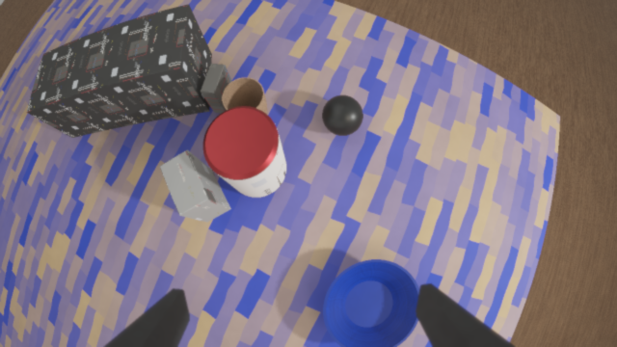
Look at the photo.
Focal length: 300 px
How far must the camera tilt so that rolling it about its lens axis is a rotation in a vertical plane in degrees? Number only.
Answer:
77
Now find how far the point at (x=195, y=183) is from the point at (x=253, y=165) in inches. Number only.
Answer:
2.7
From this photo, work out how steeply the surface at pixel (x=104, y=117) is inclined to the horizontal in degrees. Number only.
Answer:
90
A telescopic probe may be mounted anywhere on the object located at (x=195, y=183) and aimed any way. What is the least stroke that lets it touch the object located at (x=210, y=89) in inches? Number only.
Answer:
3.2
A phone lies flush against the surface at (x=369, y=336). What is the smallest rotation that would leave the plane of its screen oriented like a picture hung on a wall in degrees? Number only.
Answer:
44
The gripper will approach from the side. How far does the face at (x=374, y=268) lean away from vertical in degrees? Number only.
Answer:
43
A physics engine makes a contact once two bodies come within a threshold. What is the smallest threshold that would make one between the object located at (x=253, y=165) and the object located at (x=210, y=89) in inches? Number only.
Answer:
2.1
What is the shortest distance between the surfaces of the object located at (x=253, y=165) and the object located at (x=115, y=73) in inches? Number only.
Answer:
2.9
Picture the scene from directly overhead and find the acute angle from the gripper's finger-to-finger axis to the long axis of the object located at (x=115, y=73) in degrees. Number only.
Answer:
5
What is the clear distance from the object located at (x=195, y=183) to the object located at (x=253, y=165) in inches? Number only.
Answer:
0.7
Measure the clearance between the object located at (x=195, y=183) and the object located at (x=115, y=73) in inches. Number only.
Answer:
3.3
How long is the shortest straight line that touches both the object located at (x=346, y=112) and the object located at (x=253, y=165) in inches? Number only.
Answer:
2.4
